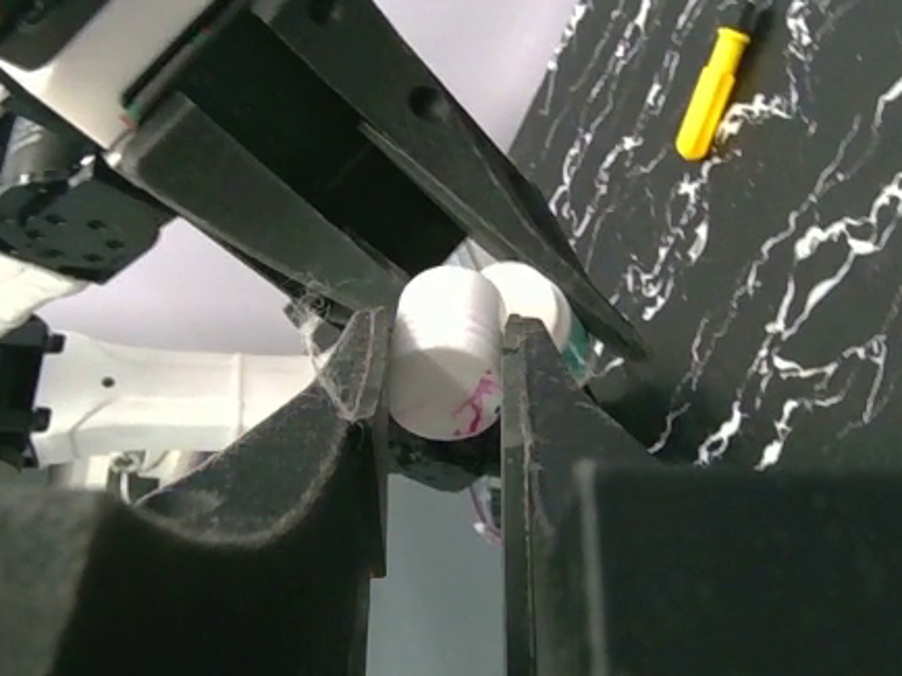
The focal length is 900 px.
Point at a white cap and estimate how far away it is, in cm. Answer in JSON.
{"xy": [443, 381], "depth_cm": 13.5}
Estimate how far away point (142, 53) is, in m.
0.211
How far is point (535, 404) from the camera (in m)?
0.099
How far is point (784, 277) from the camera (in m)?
0.485
